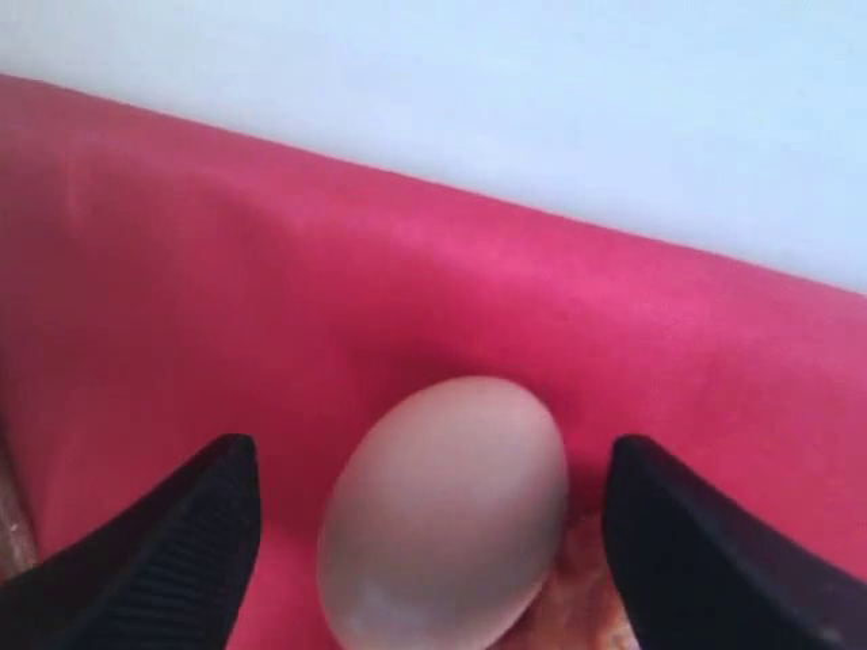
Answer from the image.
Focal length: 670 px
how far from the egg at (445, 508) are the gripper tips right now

about 1.5 cm

